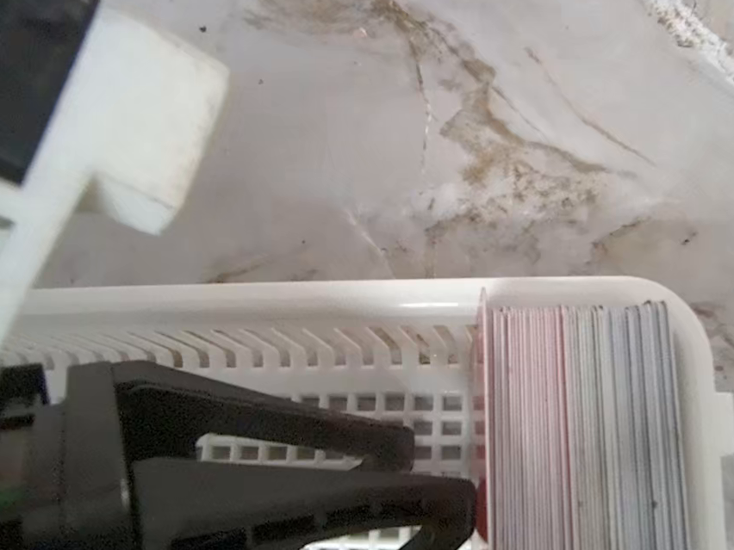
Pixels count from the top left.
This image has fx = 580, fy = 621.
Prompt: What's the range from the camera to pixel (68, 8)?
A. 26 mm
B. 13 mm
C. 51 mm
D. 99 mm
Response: D

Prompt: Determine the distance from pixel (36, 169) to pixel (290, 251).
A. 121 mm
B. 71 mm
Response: A

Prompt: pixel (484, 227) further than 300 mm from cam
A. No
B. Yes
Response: A

